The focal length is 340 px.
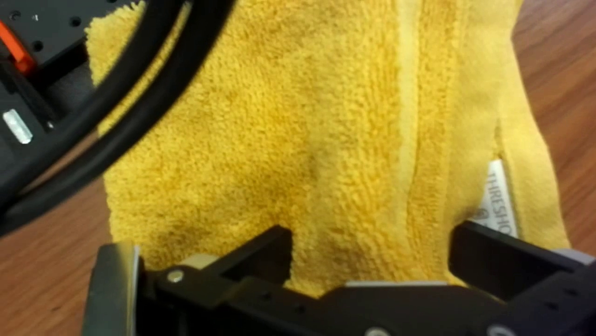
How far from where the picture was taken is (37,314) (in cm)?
13.3

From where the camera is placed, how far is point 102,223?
0.465 feet

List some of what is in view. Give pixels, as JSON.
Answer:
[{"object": "white tag", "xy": [500, 201]}]

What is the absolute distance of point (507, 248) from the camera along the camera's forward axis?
11.0cm
